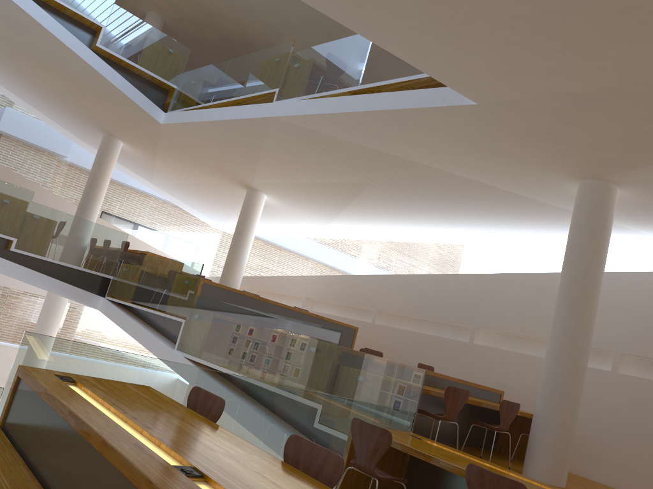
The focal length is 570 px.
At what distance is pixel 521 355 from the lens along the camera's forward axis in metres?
8.28

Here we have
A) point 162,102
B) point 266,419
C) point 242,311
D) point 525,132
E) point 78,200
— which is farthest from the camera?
point 78,200

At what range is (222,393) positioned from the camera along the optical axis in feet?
12.5

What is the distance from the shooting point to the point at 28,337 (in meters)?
3.11

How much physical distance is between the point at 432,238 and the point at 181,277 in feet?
15.3

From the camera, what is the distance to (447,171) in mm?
7578

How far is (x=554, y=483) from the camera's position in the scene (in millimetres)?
5655

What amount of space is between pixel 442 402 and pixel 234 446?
4.81 m

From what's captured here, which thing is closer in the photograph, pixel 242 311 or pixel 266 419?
pixel 266 419

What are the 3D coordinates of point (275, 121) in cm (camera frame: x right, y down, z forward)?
(-71, -171, 783)

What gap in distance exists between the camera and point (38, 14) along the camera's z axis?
28.6ft

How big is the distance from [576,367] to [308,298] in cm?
717

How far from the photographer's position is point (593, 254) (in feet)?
19.9

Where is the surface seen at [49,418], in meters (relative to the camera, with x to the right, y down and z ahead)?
(-1.21, 0.76, 2.47)

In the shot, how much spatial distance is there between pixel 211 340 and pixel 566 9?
5387mm

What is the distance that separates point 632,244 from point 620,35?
4767mm

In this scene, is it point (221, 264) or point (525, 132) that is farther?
point (221, 264)

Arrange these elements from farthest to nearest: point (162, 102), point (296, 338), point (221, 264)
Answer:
point (221, 264) → point (162, 102) → point (296, 338)

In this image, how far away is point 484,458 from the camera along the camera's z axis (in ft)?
20.7

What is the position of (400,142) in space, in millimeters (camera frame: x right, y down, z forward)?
(931, -1274, 7084)

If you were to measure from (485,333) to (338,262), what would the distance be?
154 inches

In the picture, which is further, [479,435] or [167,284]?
[167,284]

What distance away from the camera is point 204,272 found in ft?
52.3
